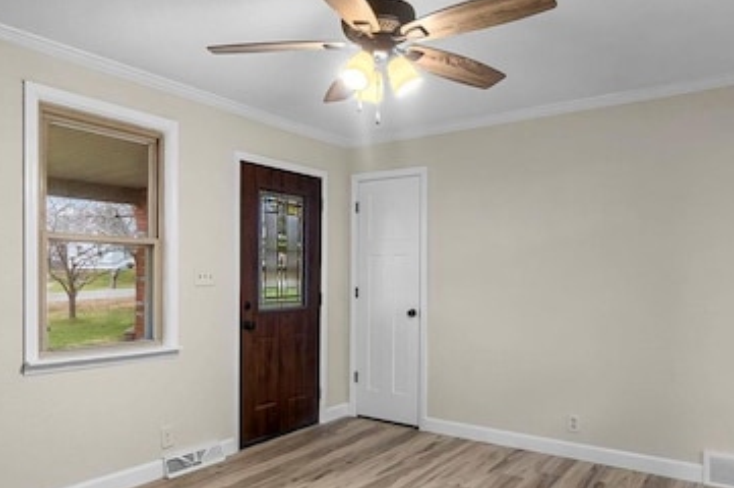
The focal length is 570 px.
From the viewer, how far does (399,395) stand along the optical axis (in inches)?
193

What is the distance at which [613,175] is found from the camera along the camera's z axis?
13.3 feet

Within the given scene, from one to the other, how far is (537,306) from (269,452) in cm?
226

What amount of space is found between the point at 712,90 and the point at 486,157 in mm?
1521

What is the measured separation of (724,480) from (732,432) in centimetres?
30

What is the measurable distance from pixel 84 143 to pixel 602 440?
3912 millimetres

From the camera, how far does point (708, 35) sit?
3.09m

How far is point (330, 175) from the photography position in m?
5.13

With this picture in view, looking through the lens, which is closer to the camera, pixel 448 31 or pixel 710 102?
pixel 448 31

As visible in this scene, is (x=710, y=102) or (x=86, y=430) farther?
(x=710, y=102)

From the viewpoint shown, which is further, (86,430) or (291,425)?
(291,425)

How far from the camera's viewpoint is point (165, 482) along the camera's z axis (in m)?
3.46

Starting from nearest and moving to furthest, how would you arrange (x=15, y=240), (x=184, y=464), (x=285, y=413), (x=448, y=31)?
1. (x=448, y=31)
2. (x=15, y=240)
3. (x=184, y=464)
4. (x=285, y=413)

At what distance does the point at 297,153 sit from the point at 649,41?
2649mm

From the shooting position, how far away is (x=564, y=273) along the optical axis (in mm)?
4198

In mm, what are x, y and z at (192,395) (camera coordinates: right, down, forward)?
(-1198, 1039, 3790)

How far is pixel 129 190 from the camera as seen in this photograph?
362 cm

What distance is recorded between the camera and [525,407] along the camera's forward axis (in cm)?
429

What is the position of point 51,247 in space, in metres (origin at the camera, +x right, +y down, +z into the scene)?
(-1.80, 0.02, 3.19)

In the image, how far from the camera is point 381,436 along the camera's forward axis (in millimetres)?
4551

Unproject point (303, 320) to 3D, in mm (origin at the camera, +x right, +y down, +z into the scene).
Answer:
(-545, 658, 4794)

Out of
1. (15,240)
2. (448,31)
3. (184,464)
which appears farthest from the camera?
(184,464)

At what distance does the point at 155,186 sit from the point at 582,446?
3443 millimetres
